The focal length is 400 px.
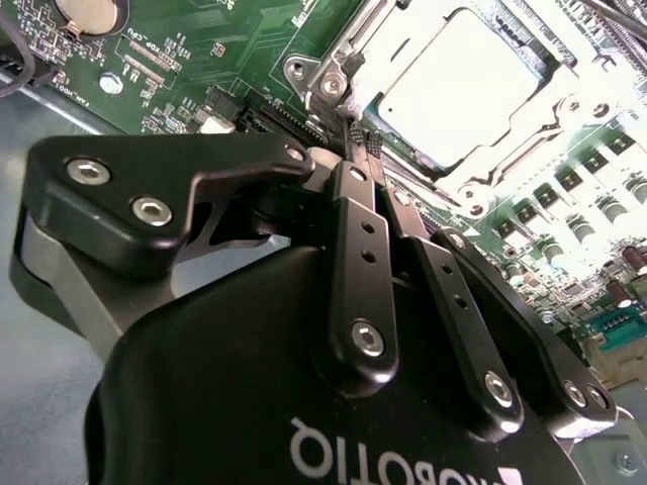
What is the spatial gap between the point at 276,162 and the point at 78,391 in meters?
0.231

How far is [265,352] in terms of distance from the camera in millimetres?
69

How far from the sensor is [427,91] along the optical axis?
135 mm

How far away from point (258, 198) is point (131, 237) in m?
0.049

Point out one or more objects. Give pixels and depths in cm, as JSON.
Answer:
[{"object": "silver locking lever", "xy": [345, 44], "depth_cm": 12.9}, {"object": "green motherboard", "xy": [153, 61], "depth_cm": 14.1}]

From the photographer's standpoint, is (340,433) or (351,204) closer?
(340,433)

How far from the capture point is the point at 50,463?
8.95 inches

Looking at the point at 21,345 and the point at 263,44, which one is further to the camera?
the point at 21,345

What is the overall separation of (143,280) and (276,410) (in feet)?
0.119

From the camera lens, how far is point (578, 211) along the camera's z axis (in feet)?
0.556

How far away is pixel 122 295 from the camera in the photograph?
72 millimetres

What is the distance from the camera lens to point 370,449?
0.208 ft

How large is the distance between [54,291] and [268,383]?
1.98 inches

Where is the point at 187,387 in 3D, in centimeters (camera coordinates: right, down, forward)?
(-1.9, 2.1, 5.8)

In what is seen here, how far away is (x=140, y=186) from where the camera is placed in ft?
0.259

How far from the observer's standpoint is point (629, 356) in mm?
198

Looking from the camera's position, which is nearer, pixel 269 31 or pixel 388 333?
pixel 388 333

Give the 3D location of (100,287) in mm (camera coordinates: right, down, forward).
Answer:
(-40, 8, 72)
